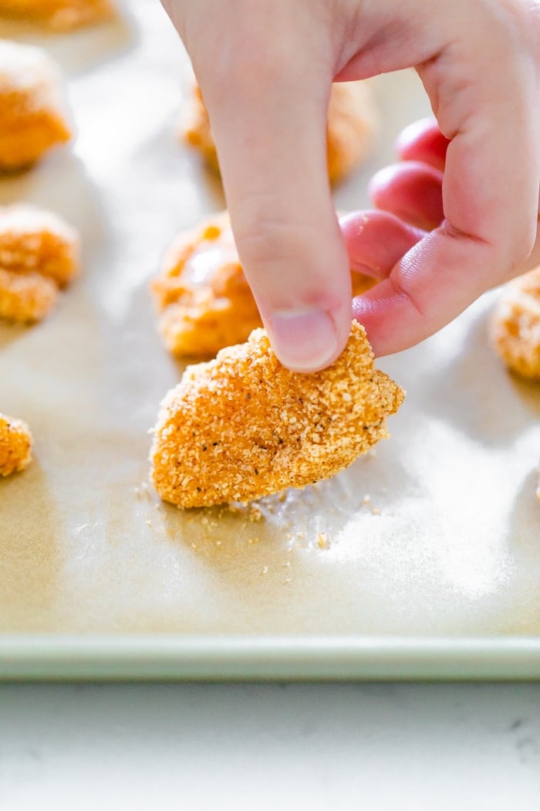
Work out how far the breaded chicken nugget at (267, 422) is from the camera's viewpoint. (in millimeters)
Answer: It's roughly 230 millimetres from the lens.
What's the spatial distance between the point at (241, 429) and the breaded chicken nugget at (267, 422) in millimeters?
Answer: roughly 5 millimetres
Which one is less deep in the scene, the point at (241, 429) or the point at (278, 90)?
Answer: The point at (278, 90).
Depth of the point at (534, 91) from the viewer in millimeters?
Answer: Roughly 212 millimetres from the viewpoint.
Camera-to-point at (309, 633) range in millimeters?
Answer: About 214 millimetres from the camera.
